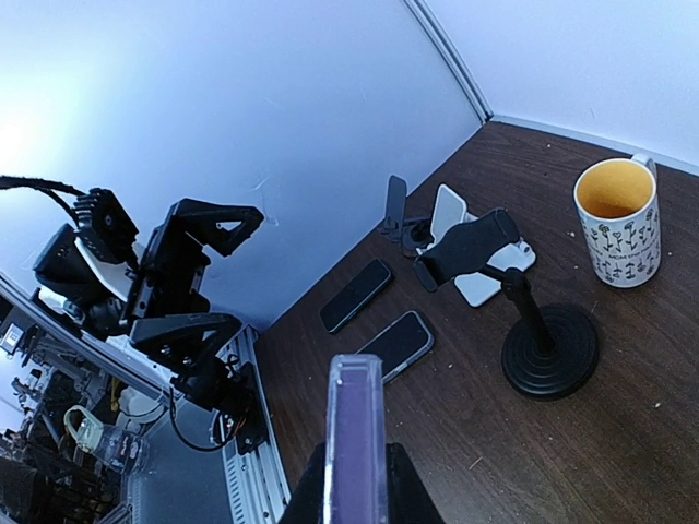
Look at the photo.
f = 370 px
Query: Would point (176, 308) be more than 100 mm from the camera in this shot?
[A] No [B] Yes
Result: B
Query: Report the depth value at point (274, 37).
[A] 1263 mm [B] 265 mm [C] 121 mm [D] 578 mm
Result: D
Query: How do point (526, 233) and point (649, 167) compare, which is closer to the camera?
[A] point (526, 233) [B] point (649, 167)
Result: B
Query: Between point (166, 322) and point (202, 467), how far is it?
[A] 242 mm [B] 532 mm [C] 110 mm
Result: B
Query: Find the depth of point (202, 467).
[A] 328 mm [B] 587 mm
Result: B
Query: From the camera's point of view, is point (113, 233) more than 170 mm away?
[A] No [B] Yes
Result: B
